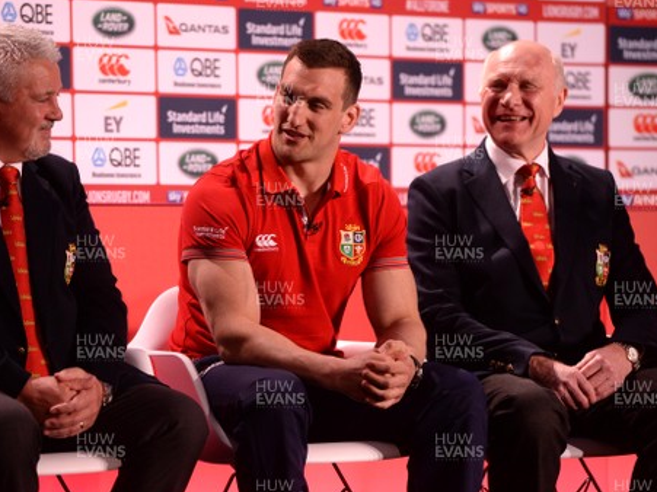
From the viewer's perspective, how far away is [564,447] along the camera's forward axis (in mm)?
6688

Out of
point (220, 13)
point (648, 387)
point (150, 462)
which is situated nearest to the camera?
point (150, 462)

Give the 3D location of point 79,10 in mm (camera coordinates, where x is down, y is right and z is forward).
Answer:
(-817, -865, 8297)

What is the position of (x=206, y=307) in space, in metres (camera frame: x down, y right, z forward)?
(0.17, -0.33, 6.55)

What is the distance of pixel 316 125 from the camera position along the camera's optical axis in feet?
22.7

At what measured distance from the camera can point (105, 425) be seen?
615 centimetres

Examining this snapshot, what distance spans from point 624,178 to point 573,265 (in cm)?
207

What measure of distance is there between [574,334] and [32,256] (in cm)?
192

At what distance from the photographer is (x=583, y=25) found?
30.9 ft

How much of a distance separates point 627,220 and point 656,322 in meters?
0.46

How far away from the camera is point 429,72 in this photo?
9089 millimetres

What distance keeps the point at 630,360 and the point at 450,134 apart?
212cm

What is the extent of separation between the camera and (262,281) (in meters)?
6.76

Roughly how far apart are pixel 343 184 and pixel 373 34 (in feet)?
6.57

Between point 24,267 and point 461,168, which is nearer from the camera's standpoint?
point 24,267

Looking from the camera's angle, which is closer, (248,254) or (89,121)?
(248,254)

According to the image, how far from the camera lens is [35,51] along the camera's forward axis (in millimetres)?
6386

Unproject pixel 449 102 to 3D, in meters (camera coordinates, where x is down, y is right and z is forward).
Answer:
(-0.55, 0.46, 9.14)

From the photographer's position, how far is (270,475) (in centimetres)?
590

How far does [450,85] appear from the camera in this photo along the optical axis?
30.0 ft

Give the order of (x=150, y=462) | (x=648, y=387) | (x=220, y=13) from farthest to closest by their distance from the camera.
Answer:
(x=220, y=13)
(x=648, y=387)
(x=150, y=462)

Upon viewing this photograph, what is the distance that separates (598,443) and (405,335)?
763mm

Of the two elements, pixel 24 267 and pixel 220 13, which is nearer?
pixel 24 267
